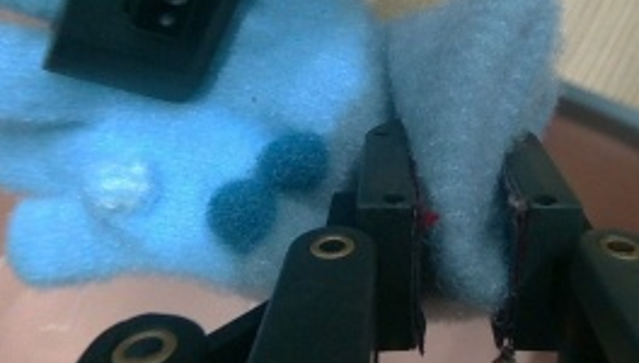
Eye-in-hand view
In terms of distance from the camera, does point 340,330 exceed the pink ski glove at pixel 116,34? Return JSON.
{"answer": null}
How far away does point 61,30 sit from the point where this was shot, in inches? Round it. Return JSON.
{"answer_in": 3}
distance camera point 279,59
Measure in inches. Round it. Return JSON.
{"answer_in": 4}
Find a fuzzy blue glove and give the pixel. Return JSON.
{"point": [248, 136]}
